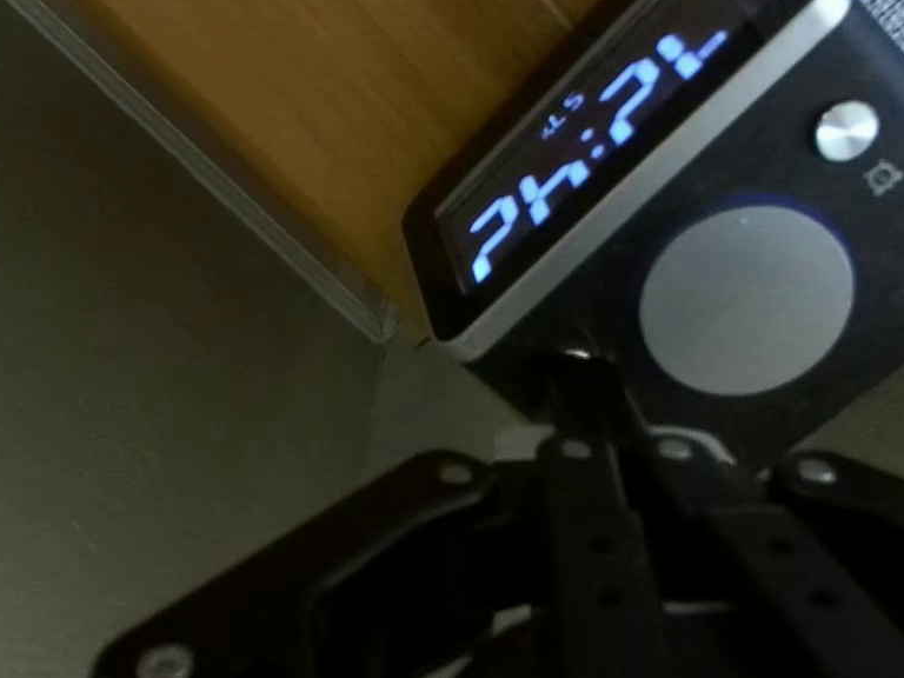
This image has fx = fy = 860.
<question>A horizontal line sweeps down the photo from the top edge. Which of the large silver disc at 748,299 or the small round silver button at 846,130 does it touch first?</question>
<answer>the small round silver button</answer>
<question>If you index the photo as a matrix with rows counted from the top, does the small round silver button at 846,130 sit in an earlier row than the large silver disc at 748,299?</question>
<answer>yes</answer>
